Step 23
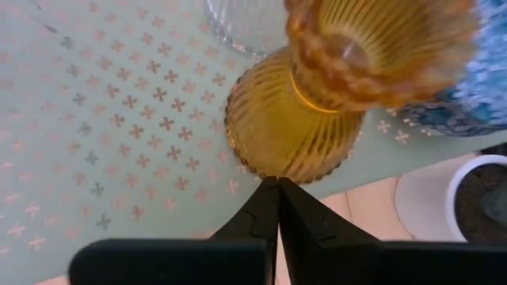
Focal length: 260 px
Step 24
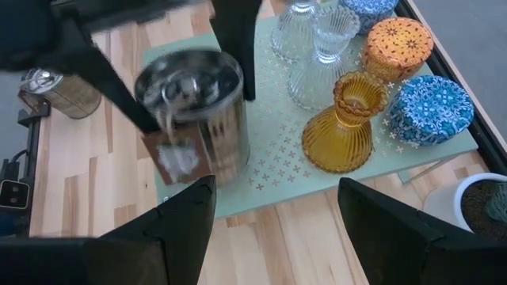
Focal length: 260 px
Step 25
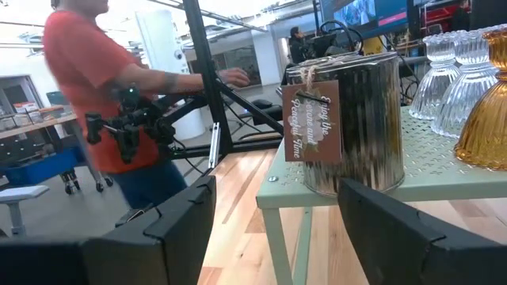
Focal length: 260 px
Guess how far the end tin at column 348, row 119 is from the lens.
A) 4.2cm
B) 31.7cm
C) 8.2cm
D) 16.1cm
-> D
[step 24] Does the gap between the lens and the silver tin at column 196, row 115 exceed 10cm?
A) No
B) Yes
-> B
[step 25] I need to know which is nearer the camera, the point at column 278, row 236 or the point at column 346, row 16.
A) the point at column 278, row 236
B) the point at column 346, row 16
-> A
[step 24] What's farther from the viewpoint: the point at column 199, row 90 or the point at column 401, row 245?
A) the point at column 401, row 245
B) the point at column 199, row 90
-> B
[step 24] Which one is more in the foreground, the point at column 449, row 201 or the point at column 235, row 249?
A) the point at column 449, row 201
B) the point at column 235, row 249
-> A
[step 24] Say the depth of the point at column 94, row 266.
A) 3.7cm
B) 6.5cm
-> A
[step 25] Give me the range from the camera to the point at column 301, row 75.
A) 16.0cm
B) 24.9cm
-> A
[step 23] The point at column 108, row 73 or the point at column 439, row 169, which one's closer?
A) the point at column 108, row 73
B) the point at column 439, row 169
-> A
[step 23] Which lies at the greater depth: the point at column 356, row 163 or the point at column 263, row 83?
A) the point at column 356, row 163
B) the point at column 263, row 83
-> A
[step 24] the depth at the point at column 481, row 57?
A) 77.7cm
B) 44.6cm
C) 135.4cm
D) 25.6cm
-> C
